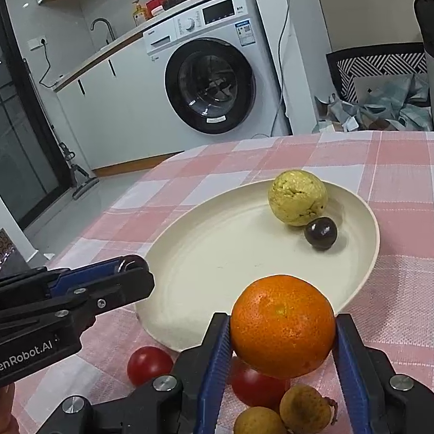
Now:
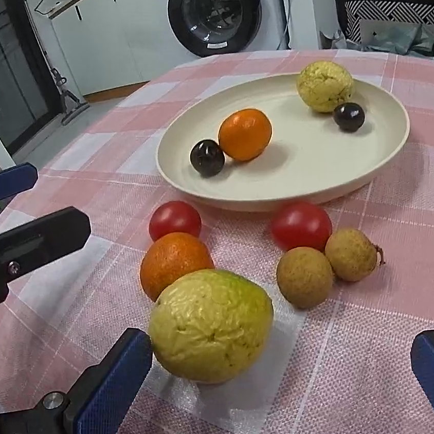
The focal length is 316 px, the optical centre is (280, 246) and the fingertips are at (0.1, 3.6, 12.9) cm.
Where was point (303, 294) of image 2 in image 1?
out of view
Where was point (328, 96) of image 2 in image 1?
[298, 212]
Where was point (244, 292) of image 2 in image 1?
out of view
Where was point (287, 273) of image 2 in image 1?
out of view
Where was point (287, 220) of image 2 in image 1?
[244, 379]
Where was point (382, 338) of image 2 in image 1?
out of view
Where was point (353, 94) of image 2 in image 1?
[326, 204]
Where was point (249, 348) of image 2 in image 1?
out of view
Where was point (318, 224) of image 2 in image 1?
[272, 383]
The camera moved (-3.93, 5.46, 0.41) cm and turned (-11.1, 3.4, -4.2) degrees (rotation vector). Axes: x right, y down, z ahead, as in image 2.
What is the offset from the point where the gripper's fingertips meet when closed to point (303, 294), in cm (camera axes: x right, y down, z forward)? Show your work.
In image 1: out of view, so can't triangulate
Estimated depth ≈ 15.1 cm
Right of the camera = (x − centre x) × depth / focal length = (303 − 280) × 15.1 / 316 = 1.1 cm
Down from the camera = (y − centre y) × depth / focal length = (294 − 246) × 15.1 / 316 = 2.3 cm
Offset = (right, down, depth) − fingertips = (1.1, 2.3, 15.1) − (0.1, 3.6, 12.9) = (1.0, -1.3, 2.2) cm
Would the fingertips close on that exact spot? no
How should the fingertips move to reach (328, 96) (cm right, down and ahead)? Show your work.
In image 1: (298, 212)
Lens distortion: too large to triangulate
Estimated depth ≈ 26.1 cm
Right of the camera ≈ 4.3 cm
Down from the camera ≈ -13.6 cm
Offset = (right, down, depth) − fingertips = (4.3, -13.6, 26.1) − (0.1, 3.6, 12.9) = (4.2, -17.2, 13.2) cm
Would the fingertips close on that exact spot? no
